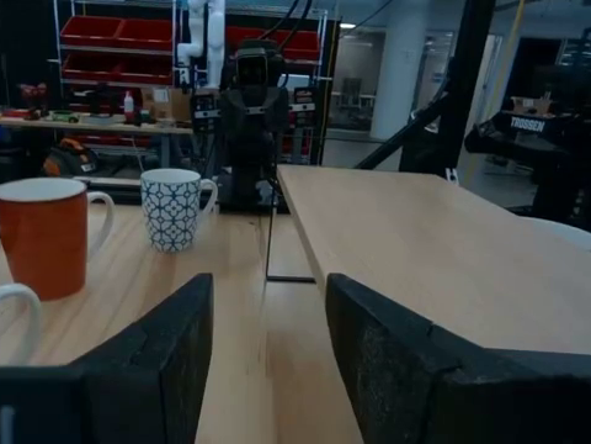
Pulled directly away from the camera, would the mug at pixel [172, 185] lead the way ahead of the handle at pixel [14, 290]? yes
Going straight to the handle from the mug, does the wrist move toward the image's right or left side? left
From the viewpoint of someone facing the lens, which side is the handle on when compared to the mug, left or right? right
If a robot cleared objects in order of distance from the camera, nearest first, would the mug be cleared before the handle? no
